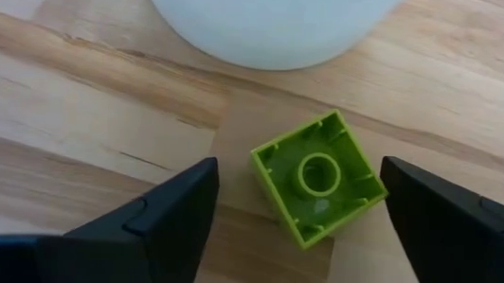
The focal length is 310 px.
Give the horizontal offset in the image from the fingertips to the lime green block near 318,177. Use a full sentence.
The horizontal offset in the image from the tool tip to the lime green block near 318,177 is 0.5 centimeters to the right.
